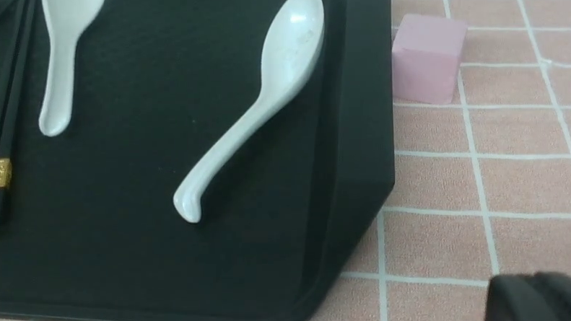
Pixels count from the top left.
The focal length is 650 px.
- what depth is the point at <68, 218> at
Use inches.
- 12.2 in from the camera.
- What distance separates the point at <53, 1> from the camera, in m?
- Somewhere near 0.419 m.
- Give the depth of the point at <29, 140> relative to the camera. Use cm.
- 35.1 cm or so.
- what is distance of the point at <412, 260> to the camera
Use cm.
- Estimated at 29.4 cm.
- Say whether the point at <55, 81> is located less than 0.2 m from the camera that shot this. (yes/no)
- no
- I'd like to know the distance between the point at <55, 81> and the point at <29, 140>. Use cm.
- That's roughly 4.6 cm.
